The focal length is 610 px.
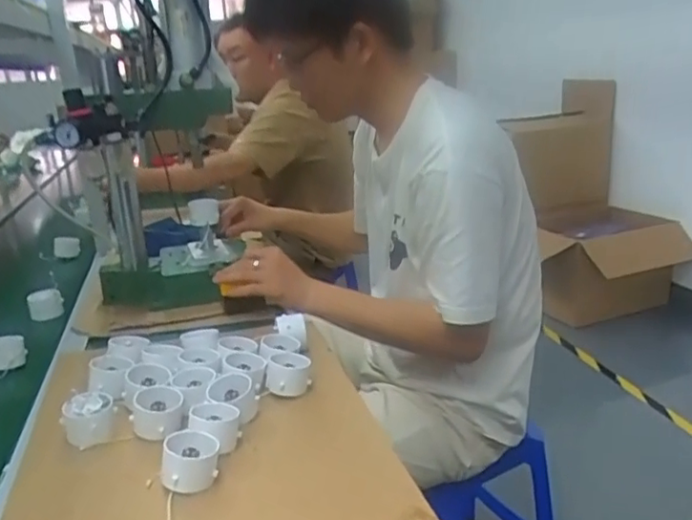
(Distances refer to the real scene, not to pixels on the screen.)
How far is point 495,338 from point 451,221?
0.237 m

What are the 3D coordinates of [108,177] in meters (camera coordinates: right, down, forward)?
(-0.379, -0.132, 0.979)

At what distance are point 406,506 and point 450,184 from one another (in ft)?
1.545

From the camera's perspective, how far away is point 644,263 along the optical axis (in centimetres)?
234.9

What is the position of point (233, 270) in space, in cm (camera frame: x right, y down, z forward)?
(-17.7, 1.7, 96.5)

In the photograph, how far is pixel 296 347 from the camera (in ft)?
2.565

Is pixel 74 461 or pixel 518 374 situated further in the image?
pixel 518 374

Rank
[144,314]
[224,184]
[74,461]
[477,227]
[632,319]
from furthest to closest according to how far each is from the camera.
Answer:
[632,319] → [224,184] → [144,314] → [477,227] → [74,461]

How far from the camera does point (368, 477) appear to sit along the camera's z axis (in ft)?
1.881

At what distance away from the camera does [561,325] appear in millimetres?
2333

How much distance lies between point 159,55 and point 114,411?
58.3 centimetres

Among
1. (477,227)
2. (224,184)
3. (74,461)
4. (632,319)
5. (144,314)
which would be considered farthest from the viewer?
(632,319)

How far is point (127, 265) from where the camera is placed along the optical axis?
107.6 cm

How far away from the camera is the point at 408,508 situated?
53.2 cm

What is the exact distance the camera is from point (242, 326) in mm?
932

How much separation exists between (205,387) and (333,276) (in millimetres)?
1550

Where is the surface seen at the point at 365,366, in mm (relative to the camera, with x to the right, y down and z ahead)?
(36, 199, 1150)

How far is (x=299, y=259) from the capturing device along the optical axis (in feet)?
6.692

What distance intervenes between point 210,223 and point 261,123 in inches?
45.72

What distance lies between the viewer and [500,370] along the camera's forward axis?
100.5 cm

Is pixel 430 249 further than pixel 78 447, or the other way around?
pixel 430 249

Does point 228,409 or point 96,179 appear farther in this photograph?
point 96,179

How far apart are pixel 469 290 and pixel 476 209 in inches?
4.53
